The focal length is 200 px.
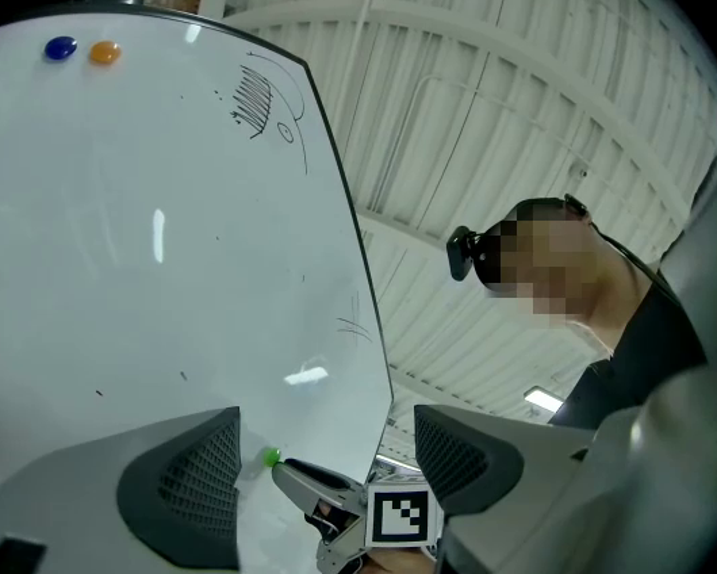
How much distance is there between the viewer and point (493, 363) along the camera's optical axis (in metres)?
2.03

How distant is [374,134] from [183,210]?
1568 millimetres

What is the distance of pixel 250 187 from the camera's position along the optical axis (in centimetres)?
21.4

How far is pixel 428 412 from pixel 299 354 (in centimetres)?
24.4

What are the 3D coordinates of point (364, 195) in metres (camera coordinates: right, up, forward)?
(0.057, 0.724, 1.573)

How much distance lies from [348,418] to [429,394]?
8.437ft

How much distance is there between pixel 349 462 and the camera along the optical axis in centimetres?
44.1

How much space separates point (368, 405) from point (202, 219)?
62.1 centimetres

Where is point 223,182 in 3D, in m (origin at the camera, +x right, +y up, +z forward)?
(-0.139, 0.116, 0.180)

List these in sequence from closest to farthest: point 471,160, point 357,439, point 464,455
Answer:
point 464,455, point 357,439, point 471,160

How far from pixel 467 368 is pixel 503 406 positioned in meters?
1.04

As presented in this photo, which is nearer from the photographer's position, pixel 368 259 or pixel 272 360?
pixel 272 360

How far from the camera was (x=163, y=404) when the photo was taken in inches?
4.16

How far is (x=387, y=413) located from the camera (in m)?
0.80

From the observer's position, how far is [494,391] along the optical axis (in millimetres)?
2239

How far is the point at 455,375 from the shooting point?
7.619 feet

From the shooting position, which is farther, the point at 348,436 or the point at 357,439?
the point at 357,439

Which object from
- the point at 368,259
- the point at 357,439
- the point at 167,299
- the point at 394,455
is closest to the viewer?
the point at 167,299

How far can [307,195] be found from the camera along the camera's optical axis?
32.3 cm

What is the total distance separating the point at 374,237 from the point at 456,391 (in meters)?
2.31

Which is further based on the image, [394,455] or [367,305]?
[394,455]

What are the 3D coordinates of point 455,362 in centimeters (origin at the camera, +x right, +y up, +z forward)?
(115.0, -85.3, 221.2)

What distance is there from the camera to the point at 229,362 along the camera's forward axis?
0.17 metres
